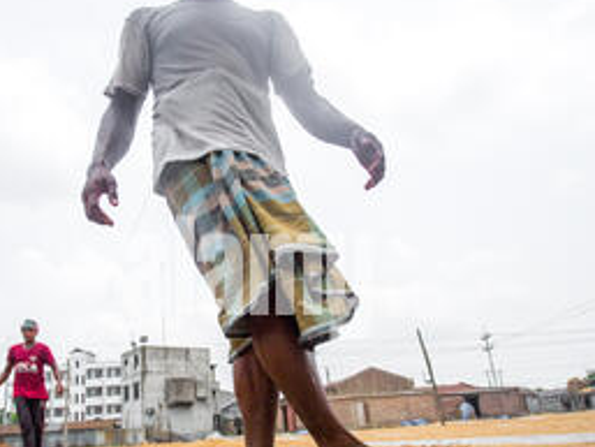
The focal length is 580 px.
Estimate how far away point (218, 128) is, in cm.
148.7
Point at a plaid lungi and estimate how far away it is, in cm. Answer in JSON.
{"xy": [258, 246], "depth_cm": 132.0}
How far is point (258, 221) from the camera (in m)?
1.347
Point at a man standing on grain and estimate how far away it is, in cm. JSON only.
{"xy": [244, 191], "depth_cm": 139.1}
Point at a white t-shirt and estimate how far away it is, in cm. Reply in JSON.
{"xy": [207, 77], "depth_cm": 156.8}
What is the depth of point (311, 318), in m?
1.263
